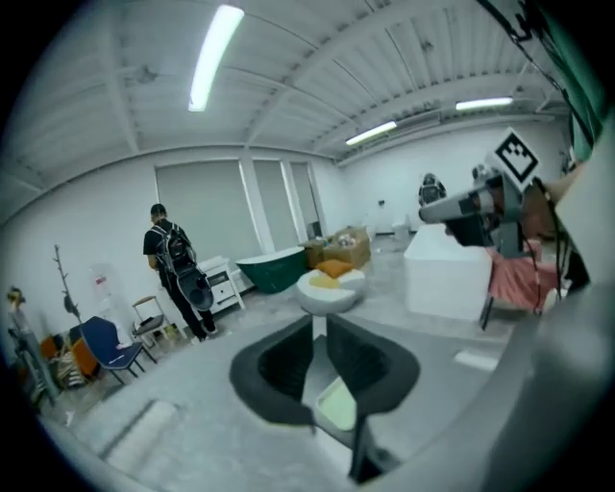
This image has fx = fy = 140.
Question: Compare pixel (220, 248) with pixel (251, 220): which one is closer to the camera?
Answer: pixel (220, 248)

Question: Find the depth of pixel (241, 251).
Answer: 269 cm

Question: How far does the camera sit from pixel (270, 132)?
Answer: 247 cm

Question: Is it the case that pixel (426, 264) lies farther from the camera than pixel (184, 209)? Yes or no?
Answer: no

Question: Quick one: depth of pixel (264, 194)?
Answer: 300 cm

Question: From pixel (220, 248), how far is pixel (270, 132)?
Answer: 250 cm

